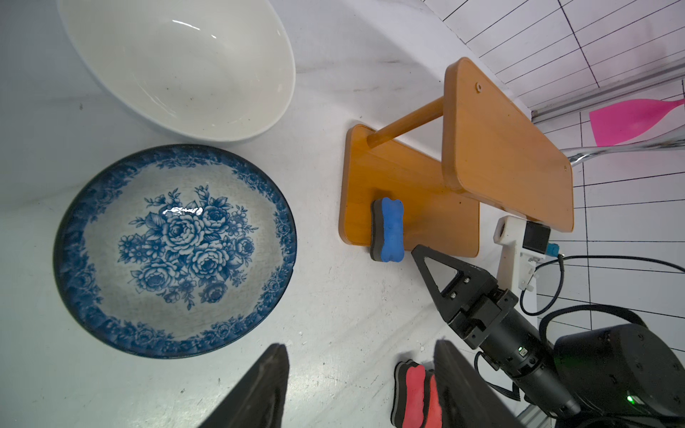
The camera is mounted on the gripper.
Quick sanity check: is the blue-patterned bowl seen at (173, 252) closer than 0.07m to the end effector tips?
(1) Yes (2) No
2
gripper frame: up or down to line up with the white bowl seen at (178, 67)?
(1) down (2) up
2
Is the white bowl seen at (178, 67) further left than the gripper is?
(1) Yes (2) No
1
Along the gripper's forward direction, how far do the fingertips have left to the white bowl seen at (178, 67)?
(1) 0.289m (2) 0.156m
2
